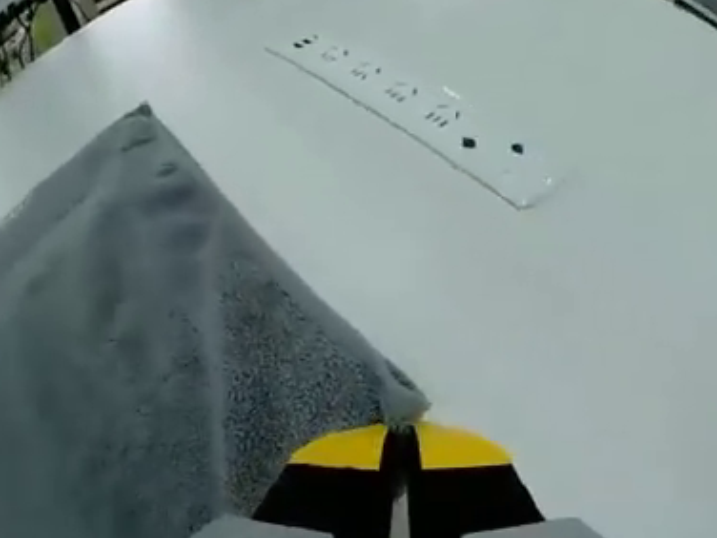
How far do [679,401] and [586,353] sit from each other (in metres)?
0.066

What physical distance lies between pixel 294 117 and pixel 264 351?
0.189 m

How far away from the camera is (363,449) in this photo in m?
0.100

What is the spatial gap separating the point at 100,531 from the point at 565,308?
261 mm

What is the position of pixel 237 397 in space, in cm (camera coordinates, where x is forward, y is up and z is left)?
(15.6, -5.3, 5.0)

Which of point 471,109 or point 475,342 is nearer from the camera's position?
point 475,342

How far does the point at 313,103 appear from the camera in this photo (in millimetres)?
289

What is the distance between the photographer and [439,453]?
95mm

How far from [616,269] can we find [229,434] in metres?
0.217

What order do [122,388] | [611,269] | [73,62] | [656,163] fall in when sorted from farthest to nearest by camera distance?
[73,62]
[656,163]
[611,269]
[122,388]

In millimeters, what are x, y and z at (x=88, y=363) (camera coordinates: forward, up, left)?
(172, -51, 141)

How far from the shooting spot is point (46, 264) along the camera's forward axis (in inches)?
8.11

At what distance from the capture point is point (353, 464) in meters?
0.093

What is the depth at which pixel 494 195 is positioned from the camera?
0.232 m

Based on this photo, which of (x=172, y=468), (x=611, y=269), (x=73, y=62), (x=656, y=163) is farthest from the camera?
(x=73, y=62)

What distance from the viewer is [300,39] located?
348mm

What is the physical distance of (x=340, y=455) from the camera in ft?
0.318

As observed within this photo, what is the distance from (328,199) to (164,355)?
13.1cm

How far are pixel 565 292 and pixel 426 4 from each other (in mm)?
357

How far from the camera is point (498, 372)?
0.180m

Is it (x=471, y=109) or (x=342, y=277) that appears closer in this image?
(x=342, y=277)

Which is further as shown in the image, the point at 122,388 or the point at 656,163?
the point at 656,163

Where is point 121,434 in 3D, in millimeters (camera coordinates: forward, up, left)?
(154, -78, 112)
